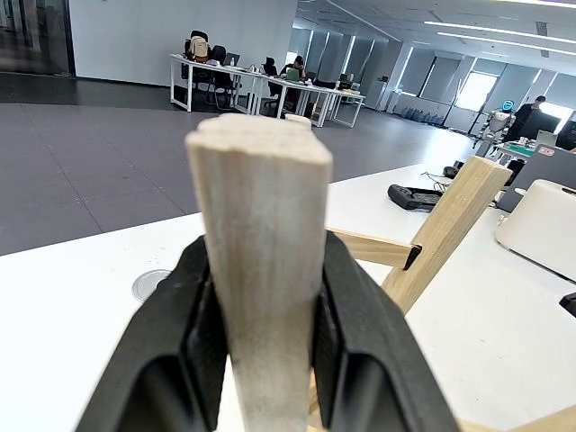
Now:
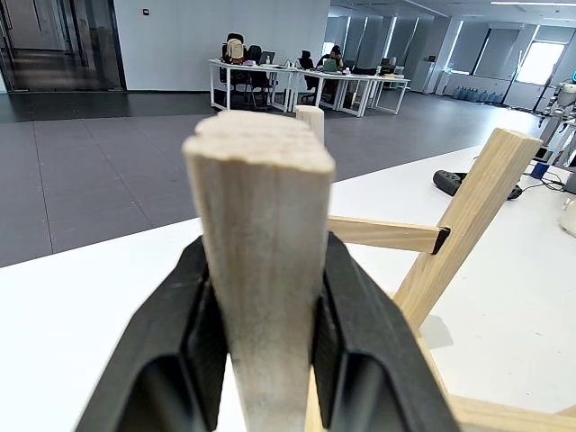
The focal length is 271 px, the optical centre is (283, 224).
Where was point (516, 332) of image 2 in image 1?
[464, 340]
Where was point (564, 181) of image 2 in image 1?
[497, 199]
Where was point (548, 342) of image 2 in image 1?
[492, 348]
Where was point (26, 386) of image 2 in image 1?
out of view
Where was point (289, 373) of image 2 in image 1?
moved
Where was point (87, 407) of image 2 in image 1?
on the gripper
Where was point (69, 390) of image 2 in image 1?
out of view
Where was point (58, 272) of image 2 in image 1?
out of view
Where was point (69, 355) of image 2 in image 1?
out of view
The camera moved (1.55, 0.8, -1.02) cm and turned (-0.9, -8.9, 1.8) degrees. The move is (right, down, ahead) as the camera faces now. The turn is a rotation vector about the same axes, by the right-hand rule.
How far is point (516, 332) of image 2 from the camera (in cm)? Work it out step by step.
Same point in image 1: (464, 340)
Lens distortion: small
Corrected for the turn = (464, 340) rotated by (0.9, 8.9, -1.8) degrees = (535, 343)
Parallax in x = 535 − 516 = 19 px
Pixels from centre = 535 − 283 = 252 px
Depth = (focal length × move right − pixels from centre × move ahead) ÷ parallax = (271 × 1.55 − 252 × (-1.02)) ÷ 19 = (420.05 − (-257.04)) ÷ 19 = 677.09 ÷ 19 = 35.6 cm
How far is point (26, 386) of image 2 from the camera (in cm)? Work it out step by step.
Same point in image 1: out of view, so can't triangulate
Estimated depth ≈ 23.1 cm
